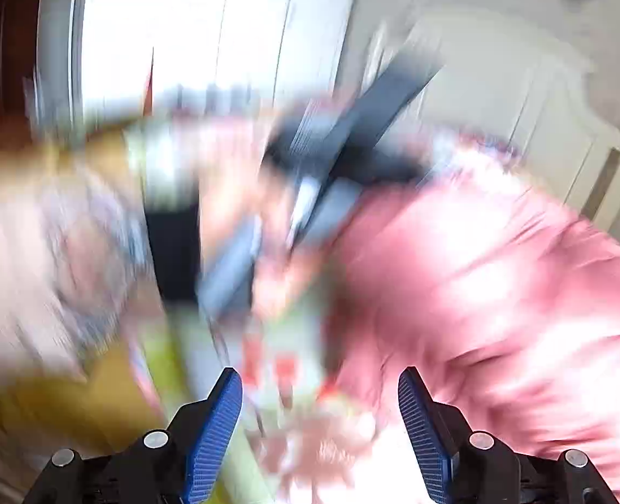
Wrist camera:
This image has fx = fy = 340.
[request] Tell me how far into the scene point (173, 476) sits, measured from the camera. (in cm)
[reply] 5.7cm
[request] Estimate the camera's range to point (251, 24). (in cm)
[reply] 133.6cm
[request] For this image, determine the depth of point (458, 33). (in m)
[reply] 1.048m
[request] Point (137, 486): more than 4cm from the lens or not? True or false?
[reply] true
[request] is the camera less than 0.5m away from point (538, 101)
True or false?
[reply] false
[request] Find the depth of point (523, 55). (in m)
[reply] 0.865m
